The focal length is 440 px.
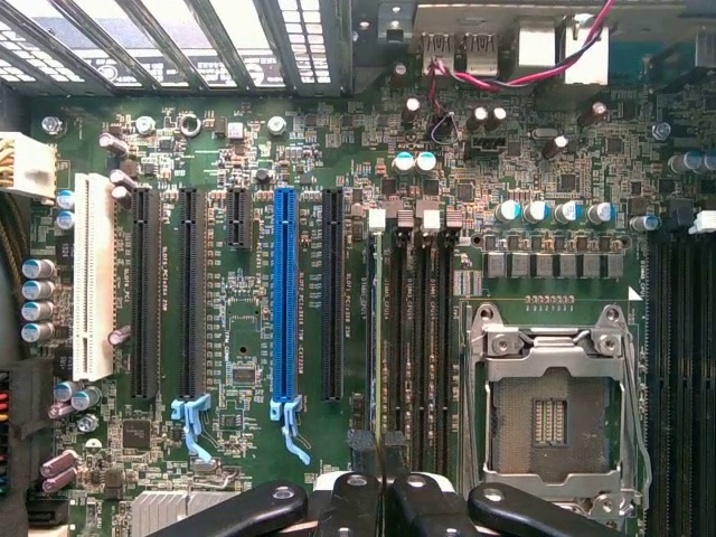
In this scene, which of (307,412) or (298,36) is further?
(307,412)

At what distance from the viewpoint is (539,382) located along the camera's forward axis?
19.4cm

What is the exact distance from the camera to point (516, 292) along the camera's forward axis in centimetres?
19.7

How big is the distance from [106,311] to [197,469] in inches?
3.15

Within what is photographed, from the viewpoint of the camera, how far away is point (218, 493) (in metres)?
0.194

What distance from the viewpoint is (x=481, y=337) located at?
19.5cm

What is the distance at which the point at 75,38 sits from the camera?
15.2 cm

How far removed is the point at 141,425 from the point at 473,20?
8.69 inches

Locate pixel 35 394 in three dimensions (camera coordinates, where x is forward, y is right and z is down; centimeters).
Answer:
(18.2, -13.5, 5.0)

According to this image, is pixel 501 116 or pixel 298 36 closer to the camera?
pixel 298 36

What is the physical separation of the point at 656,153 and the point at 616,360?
95mm

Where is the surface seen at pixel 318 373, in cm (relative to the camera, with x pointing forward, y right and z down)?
(19.7, -1.7, 4.4)

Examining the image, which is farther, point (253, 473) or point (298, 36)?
point (253, 473)

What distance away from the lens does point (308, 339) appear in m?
0.197

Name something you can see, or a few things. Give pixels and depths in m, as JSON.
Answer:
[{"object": "CPU socket", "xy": [554, 415], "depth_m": 0.195}]

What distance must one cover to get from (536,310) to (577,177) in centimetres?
6.3

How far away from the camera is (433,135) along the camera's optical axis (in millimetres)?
194

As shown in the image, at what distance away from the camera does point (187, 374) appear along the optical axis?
0.188 meters
